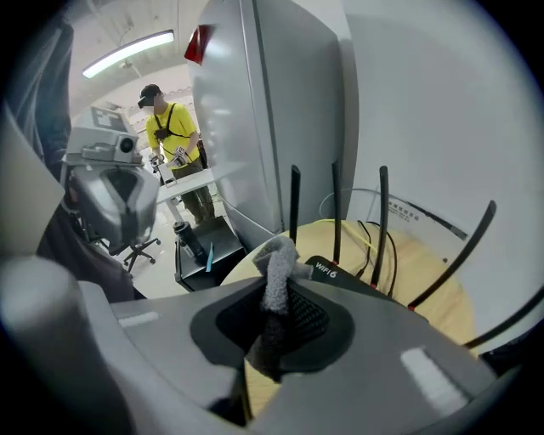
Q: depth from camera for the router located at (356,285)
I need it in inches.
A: 6.8 inches
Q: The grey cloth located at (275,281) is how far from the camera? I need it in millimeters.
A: 93 millimeters
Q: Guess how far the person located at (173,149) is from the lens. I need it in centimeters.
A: 95.7 centimeters
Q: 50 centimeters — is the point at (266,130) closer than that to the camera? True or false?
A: true
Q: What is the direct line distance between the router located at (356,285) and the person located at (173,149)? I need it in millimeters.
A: 1518 millimeters
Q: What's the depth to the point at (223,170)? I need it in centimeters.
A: 51.9 centimeters
